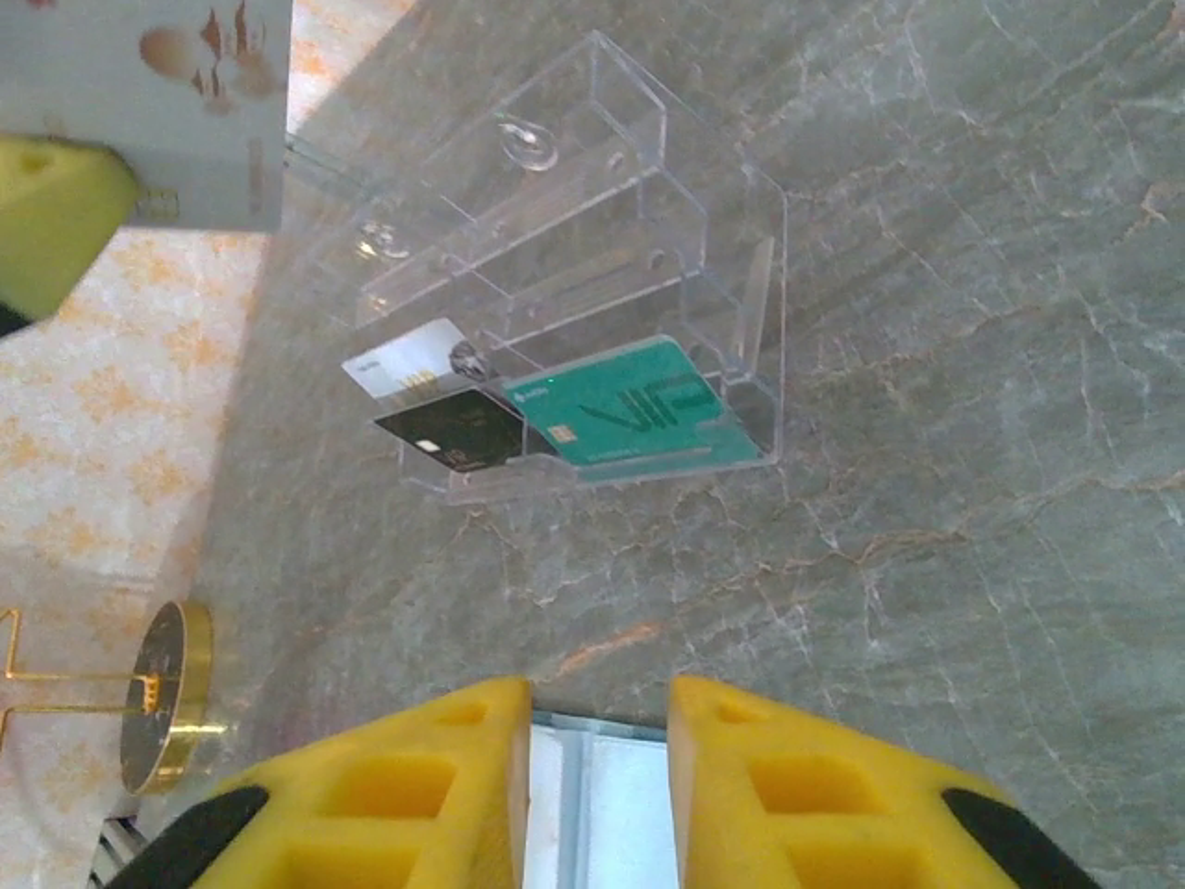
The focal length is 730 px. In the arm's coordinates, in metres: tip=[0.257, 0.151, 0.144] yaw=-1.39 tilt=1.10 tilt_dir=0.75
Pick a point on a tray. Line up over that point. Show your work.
Tray: pixel (611, 167)
Where the gripper would land: (988, 721)
Offset right in the image ≈ -0.052 m
Offset up in the image ≈ 0.160 m
Image right, in the arm's axes = (cos(yaw), sin(yaw)) = (cos(-1.39), sin(-1.39)) = (0.180, -0.984)
Image up, in the arm's axes = (-sin(yaw), cos(yaw)) = (0.984, 0.180)
Move = offset right × image right + offset up × image up = -0.052 × (0.180, -0.984) + 0.160 × (0.984, 0.180) = (0.148, 0.080) m
Target = tip + move = (0.257, 0.151) + (0.148, 0.080) = (0.405, 0.231) m
Distance to move = √(0.148² + 0.080²) = 0.168 m
Lined up before the move (within 0.02 m)? 0.168 ≥ 0.02, so no
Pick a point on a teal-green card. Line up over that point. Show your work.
Teal-green card: pixel (639, 423)
Where the gripper would land: (988, 721)
Offset right in the image ≈ -0.088 m
Offset up in the image ≈ 0.099 m
Image right, in the arm's axes = (cos(yaw), sin(yaw)) = (cos(-1.39), sin(-1.39)) = (0.180, -0.984)
Image up, in the arm's axes = (-sin(yaw), cos(yaw)) = (0.984, 0.180)
Move = offset right × image right + offset up × image up = -0.088 × (0.180, -0.984) + 0.099 × (0.984, 0.180) = (0.082, 0.104) m
Target = tip + move = (0.257, 0.151) + (0.082, 0.104) = (0.339, 0.255) m
Distance to move = √(0.082² + 0.104²) = 0.132 m
Lined up before the move (within 0.02 m)? 0.132 ≥ 0.02, so no
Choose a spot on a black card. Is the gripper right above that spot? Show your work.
Black card: pixel (450, 430)
Where the gripper would land: (988, 721)
Offset right in the image ≈ -0.192 m
Offset up in the image ≈ 0.125 m
Image right, in the arm's axes = (cos(yaw), sin(yaw)) = (cos(-1.39), sin(-1.39)) = (0.180, -0.984)
Image up, in the arm's axes = (-sin(yaw), cos(yaw)) = (0.984, 0.180)
Move = offset right × image right + offset up × image up = -0.192 × (0.180, -0.984) + 0.125 × (0.984, 0.180) = (0.088, 0.211) m
Target = tip + move = (0.257, 0.151) + (0.088, 0.211) = (0.345, 0.362) m
Distance to move = √(0.088² + 0.211²) = 0.229 m
Lined up (within 0.02 m)? 0.229 ≥ 0.02, so no
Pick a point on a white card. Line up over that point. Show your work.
White card: pixel (404, 358)
Where the gripper would land: (988, 721)
Offset right in the image ≈ -0.184 m
Offset up in the image ≈ 0.148 m
Image right, in the arm's axes = (cos(yaw), sin(yaw)) = (cos(-1.39), sin(-1.39)) = (0.180, -0.984)
Image up, in the arm's axes = (-sin(yaw), cos(yaw)) = (0.984, 0.180)
Move = offset right × image right + offset up × image up = -0.184 × (0.180, -0.984) + 0.148 × (0.984, 0.180) = (0.113, 0.208) m
Target = tip + move = (0.257, 0.151) + (0.113, 0.208) = (0.370, 0.359) m
Distance to move = √(0.113² + 0.208²) = 0.237 m
Lined up before the move (within 0.02 m)? 0.237 ≥ 0.02, so no
